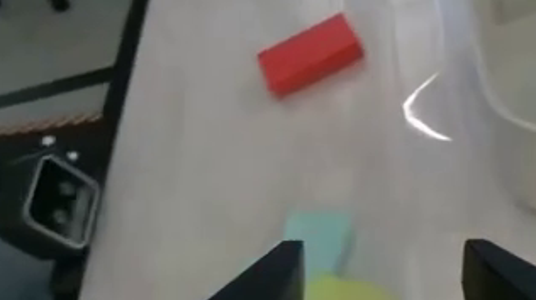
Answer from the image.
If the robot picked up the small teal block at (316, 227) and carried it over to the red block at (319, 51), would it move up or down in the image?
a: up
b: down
a

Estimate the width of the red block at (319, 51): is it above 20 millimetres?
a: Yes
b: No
a

